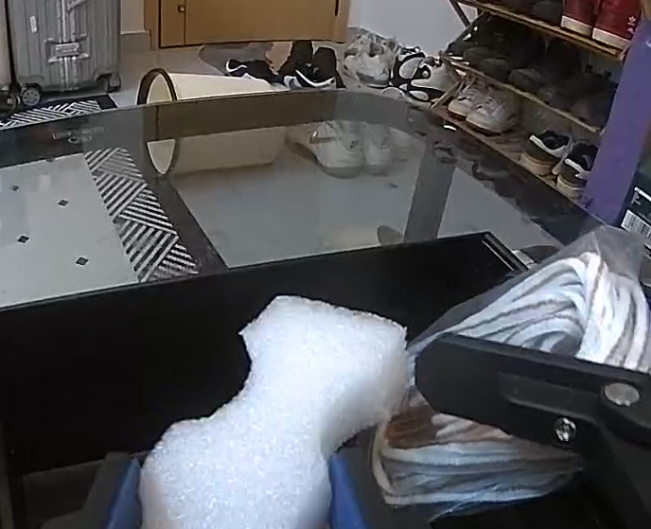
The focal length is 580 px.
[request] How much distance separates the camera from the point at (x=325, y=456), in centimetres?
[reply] It's about 11.7 centimetres away.
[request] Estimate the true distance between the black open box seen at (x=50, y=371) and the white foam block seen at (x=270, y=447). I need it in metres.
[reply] Looks like 0.072 metres.
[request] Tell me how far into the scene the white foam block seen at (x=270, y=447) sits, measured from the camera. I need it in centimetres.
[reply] Its depth is about 11.3 centimetres.
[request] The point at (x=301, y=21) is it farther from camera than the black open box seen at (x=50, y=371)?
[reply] yes
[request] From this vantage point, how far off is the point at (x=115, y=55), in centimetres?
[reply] It's roughly 166.8 centimetres from the lens.
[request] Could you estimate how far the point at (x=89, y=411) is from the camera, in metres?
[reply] Approximately 0.155 metres.
